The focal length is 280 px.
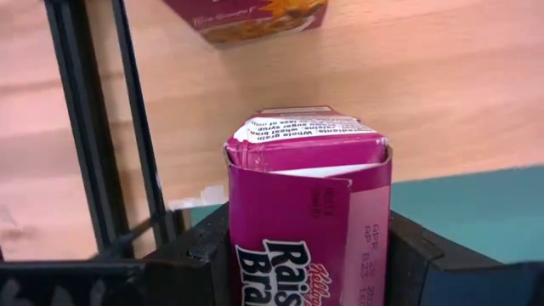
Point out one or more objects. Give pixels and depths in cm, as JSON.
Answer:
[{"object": "pink Raisin Bran cereal box", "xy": [306, 213], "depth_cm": 6.3}]

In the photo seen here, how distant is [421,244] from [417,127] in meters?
0.15

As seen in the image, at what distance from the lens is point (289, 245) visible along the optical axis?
0.213 feet

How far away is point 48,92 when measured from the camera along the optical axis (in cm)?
25.4

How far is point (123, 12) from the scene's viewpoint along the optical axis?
0.23 meters

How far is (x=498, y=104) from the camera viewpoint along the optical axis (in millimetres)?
185

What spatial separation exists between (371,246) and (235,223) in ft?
0.11

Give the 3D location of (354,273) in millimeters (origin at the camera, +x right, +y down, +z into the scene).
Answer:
(19, 29, 67)

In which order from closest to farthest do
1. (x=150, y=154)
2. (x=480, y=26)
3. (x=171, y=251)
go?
(x=171, y=251), (x=480, y=26), (x=150, y=154)

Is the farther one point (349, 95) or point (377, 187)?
point (349, 95)

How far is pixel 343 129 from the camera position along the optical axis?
0.07 m

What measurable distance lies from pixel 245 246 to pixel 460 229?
0.25 meters

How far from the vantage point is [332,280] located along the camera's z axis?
6.6 cm

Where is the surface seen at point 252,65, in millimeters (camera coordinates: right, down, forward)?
(-16, -62, 191)

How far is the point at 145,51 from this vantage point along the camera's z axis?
19.5 cm

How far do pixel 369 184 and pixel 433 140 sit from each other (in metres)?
0.16

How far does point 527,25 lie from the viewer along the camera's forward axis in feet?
0.58

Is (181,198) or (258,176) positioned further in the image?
(181,198)
